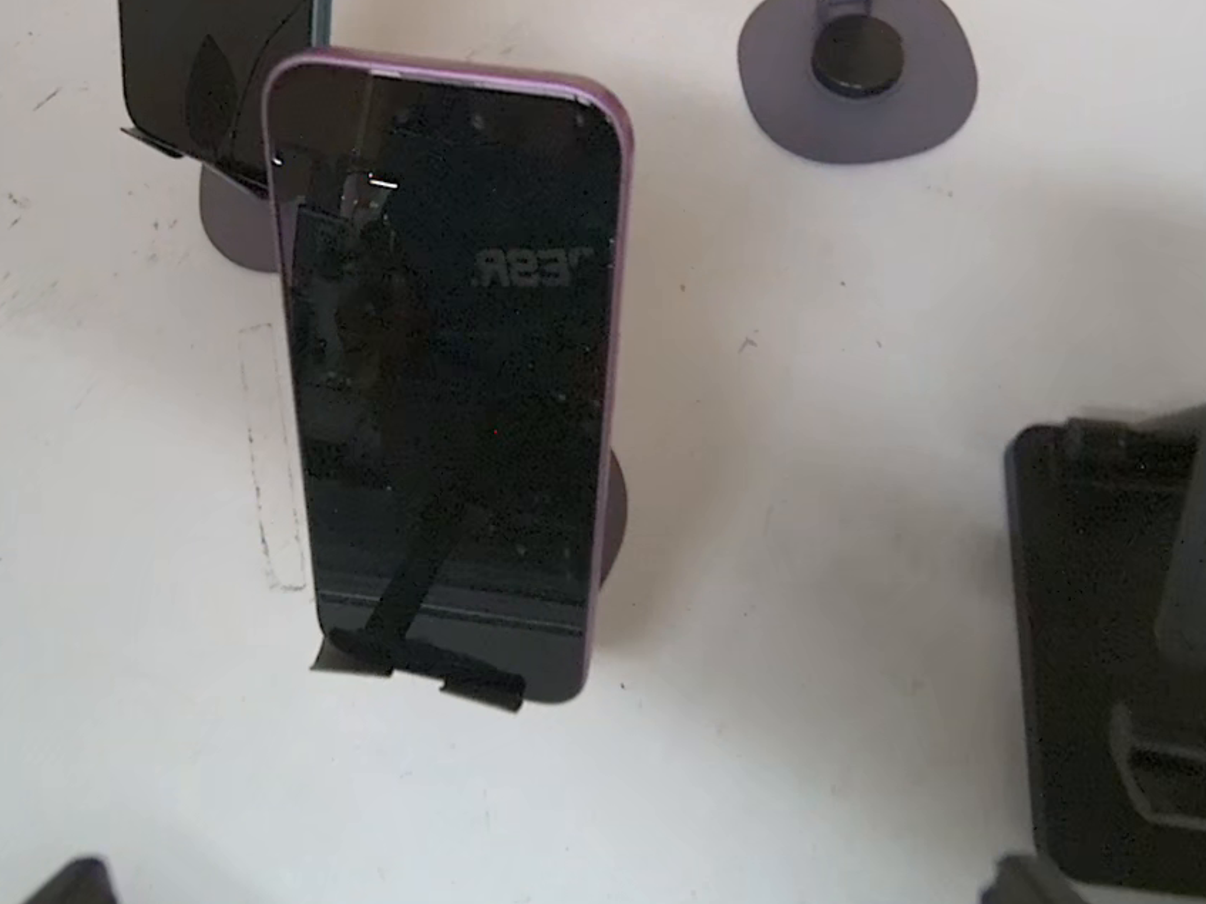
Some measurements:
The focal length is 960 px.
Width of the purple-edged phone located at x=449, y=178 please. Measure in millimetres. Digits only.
70
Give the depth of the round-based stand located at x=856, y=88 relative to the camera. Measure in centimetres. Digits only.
34.3
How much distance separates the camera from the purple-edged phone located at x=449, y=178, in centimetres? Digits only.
18.1
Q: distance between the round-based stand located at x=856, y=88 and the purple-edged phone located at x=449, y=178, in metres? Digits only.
0.214
